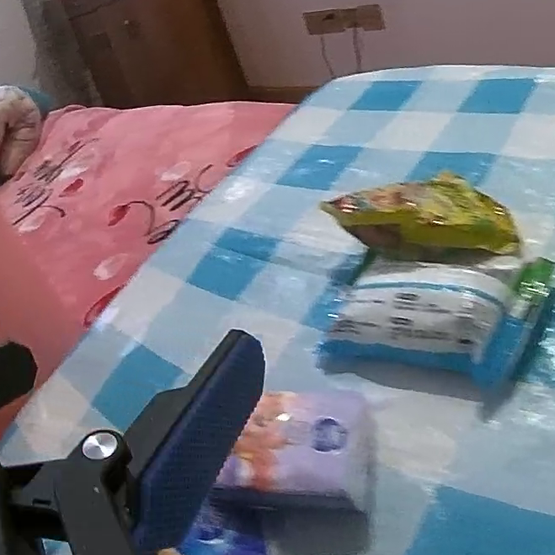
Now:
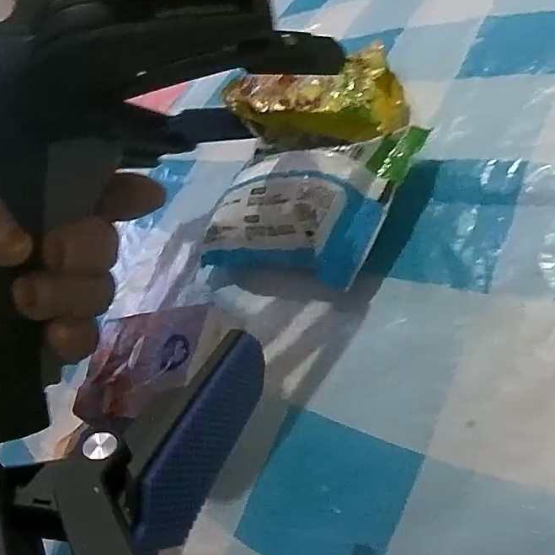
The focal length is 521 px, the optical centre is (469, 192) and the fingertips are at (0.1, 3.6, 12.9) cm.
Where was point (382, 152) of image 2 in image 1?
[524, 279]
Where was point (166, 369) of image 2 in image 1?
[321, 452]
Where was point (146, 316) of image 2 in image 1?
[277, 395]
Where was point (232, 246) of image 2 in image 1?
[366, 340]
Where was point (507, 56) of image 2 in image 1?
out of view
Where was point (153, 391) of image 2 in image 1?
[306, 471]
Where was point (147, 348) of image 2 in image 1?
[294, 428]
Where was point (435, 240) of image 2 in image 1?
out of view
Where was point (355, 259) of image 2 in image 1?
[505, 368]
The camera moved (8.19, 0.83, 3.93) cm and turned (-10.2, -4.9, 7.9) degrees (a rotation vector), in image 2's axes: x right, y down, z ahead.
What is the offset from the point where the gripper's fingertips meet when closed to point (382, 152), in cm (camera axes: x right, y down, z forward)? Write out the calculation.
Match in image 1: (524, 279)
Lens distortion: small
Corrected for the turn = (524, 279) rotated by (10.2, 4.9, -7.9) degrees = (574, 175)
Parallax in x = 574 - 382 = 192 px
Pixels from centre = 574 - 469 = 105 px
Depth = (focal length * move right - pixels from centre * move ahead) / parallax = (521 * 8.19 - 105 * 3.93) / 192 = (4266.99 - 412.65) / 192 = 3854.34 / 192 = 20.1 cm
Right of the camera = (x - centre x) * depth / focal length = (382 - 469) * 20.1 / 521 = -3.4 cm
Down from the camera = (y - centre y) * depth / focal length = (152 - 192) * 20.1 / 521 = -1.5 cm
From the fingertips = (right, down, depth) - fingertips = (-3.4, -1.5, 20.1) - (0.1, 3.6, 12.9) = (-3.5, -5.1, 7.2) cm
Between the fingers? no
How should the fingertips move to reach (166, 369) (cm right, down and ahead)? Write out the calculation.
Match in image 1: (321, 452)
Lens distortion: too large to triangulate
Estimated depth ≈ 15.8 cm
Right of the camera ≈ -11.1 cm
Down from the camera ≈ 6.5 cm
From the fingertips = (right, down, depth) - fingertips = (-11.1, 6.5, 15.8) - (0.1, 3.6, 12.9) = (-11.2, 2.9, 2.9) cm
Between the fingers? no
